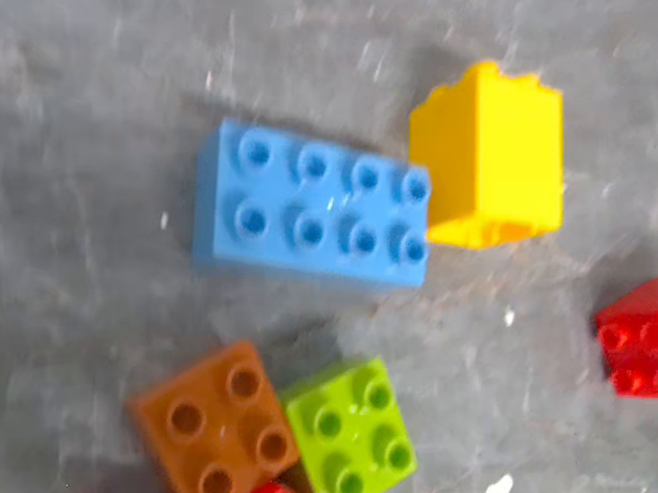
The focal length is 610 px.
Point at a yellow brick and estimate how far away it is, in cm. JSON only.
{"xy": [489, 125], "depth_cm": 16.8}
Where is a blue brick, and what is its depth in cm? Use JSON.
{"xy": [308, 207], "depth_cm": 15.6}
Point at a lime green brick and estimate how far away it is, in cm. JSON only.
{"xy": [345, 417], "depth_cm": 15.8}
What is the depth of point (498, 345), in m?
0.206
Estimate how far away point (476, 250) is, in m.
0.204
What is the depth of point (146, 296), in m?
0.158
